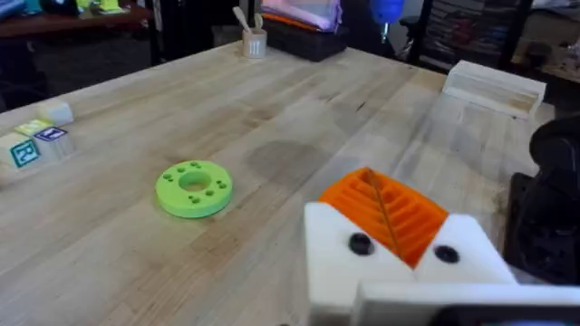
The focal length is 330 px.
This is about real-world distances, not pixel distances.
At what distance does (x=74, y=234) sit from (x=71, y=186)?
0.081 metres

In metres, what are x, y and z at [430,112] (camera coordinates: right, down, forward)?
(0.291, -0.110, 0.673)

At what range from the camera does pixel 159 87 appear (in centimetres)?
62.3

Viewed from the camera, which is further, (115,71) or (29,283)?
(115,71)

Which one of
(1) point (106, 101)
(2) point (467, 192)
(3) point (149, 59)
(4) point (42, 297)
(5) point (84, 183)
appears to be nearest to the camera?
(4) point (42, 297)

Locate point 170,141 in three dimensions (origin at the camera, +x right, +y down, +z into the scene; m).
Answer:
(-0.172, -0.036, 0.488)

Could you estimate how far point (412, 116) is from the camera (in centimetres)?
64.9

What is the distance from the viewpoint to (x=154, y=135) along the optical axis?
49.6 centimetres

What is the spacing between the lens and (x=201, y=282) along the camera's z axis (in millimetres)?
311

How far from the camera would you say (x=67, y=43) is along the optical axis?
2.714m

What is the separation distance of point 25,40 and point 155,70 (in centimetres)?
86.7

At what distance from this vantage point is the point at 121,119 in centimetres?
52.3

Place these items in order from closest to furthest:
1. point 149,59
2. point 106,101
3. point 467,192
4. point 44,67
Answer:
1. point 467,192
2. point 106,101
3. point 44,67
4. point 149,59

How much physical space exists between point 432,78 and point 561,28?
3.322ft

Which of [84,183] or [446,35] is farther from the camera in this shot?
[446,35]

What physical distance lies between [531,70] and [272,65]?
133.6 cm

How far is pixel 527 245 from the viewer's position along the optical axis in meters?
0.378

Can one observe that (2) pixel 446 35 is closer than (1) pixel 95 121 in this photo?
No

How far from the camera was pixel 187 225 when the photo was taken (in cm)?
36.3

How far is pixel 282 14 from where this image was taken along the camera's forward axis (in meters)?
0.825

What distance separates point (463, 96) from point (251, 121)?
500mm

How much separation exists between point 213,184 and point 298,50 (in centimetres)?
54.2

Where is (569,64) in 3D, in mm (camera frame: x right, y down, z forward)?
(1206, -435, 1410)
